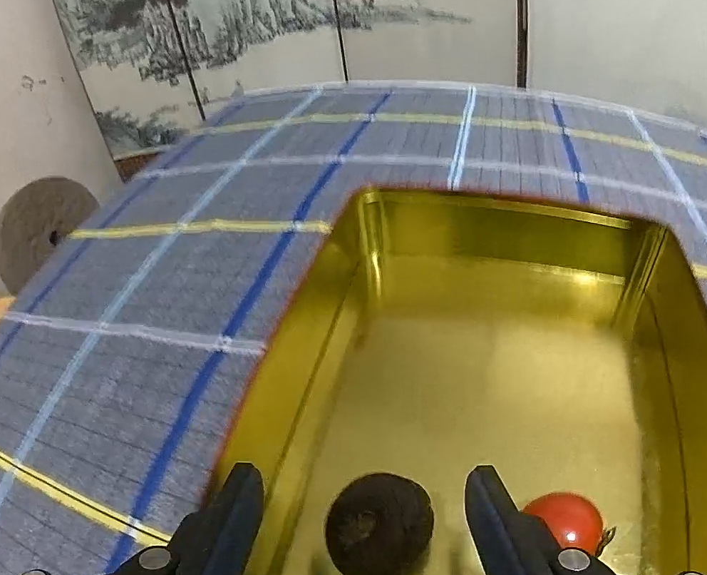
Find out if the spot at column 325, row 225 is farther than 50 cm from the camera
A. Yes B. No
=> B
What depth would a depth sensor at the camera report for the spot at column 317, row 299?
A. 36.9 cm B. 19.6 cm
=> B
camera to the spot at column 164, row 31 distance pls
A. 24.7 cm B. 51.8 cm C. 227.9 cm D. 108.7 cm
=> D
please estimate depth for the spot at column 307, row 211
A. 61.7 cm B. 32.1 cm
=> B
